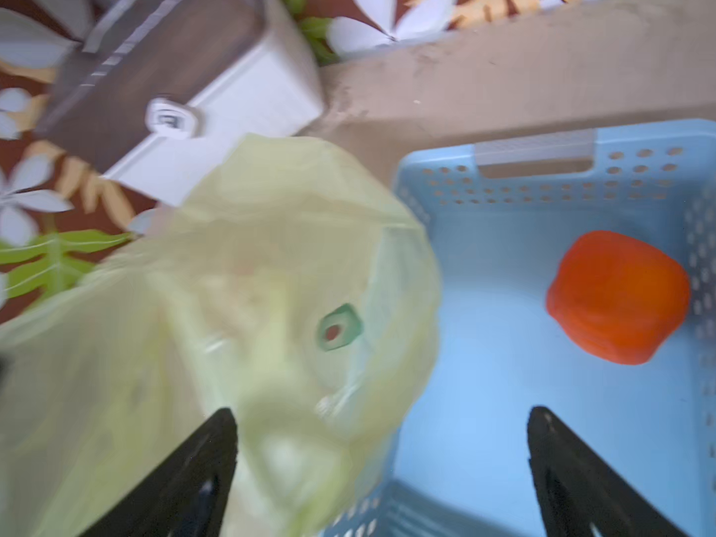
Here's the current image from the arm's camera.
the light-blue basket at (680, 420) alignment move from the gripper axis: 18.7 cm to the right, 10.0 cm down.
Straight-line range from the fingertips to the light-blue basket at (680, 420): 22.6 cm.
